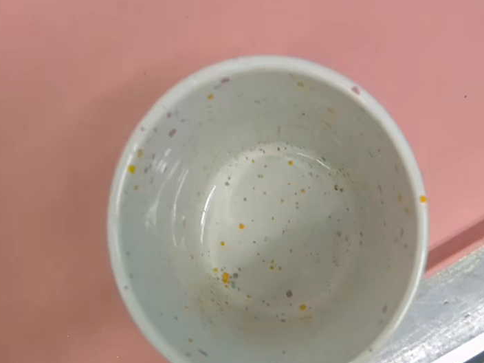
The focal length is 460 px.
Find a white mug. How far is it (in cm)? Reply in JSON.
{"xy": [270, 212], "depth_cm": 21.4}
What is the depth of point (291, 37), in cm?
22.3
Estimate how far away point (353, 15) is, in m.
0.22
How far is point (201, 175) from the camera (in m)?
0.19
